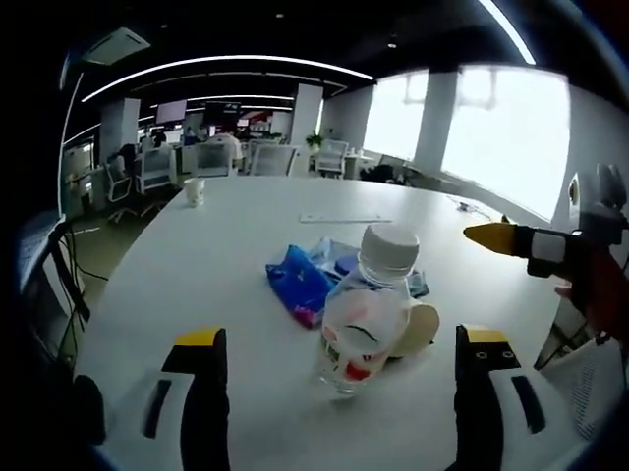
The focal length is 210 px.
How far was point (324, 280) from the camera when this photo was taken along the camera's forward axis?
29.5 cm

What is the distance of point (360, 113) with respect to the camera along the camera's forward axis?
13.964 ft

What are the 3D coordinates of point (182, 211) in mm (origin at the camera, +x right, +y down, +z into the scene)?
(-460, -92, 501)

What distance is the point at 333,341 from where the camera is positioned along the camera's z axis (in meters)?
0.129

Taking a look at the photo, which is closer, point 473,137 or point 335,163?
point 473,137

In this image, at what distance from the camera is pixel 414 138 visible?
9.971 feet

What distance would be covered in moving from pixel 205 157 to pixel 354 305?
245.5cm

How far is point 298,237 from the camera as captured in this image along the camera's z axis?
463 mm

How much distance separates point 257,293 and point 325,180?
0.898 meters

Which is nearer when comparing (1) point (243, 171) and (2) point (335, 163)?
(1) point (243, 171)

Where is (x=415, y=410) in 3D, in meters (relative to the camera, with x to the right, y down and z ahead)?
(0.087, 0.182, 0.156)

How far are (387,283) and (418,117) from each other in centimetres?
375.3

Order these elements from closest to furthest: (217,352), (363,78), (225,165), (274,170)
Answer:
(217,352) → (274,170) → (225,165) → (363,78)

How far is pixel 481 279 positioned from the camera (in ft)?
1.357

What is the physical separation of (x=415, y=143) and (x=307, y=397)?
3661mm

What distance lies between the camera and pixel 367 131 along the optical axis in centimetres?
412.4

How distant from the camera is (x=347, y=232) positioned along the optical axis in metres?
0.532
